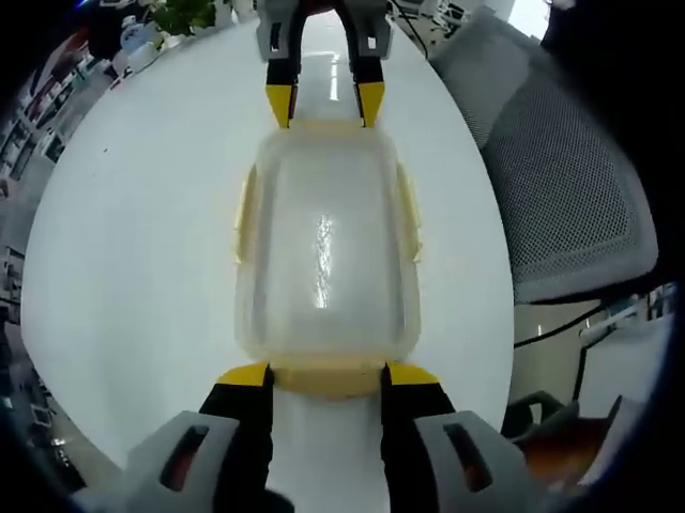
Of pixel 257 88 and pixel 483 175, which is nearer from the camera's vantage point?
pixel 483 175

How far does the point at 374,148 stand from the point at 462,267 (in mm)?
122

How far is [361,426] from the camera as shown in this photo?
0.133 metres

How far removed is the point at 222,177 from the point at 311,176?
9.4 cm

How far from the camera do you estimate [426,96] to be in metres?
0.230

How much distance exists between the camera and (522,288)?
163 millimetres

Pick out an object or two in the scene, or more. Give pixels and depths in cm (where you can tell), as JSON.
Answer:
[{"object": "end latch", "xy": [328, 379], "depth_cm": 11.0}, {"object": "white table", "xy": [139, 214]}, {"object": "grey mesh office chair", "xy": [567, 182]}, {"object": "clear plastic container", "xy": [328, 251]}]

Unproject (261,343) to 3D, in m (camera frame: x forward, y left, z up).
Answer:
(0.122, 0.044, -0.050)

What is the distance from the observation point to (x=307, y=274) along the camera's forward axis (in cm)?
13.6

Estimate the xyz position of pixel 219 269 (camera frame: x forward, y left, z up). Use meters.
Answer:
(0.162, 0.092, -0.009)

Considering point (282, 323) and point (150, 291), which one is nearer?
point (282, 323)

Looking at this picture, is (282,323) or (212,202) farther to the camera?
(212,202)

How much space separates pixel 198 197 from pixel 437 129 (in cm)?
26.2

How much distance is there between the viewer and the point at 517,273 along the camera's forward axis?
0.172m

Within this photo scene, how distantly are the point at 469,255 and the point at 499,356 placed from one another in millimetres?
96

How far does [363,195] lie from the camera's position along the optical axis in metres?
0.157

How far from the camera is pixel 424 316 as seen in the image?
0.513 feet

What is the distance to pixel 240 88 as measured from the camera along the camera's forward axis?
22.9 centimetres
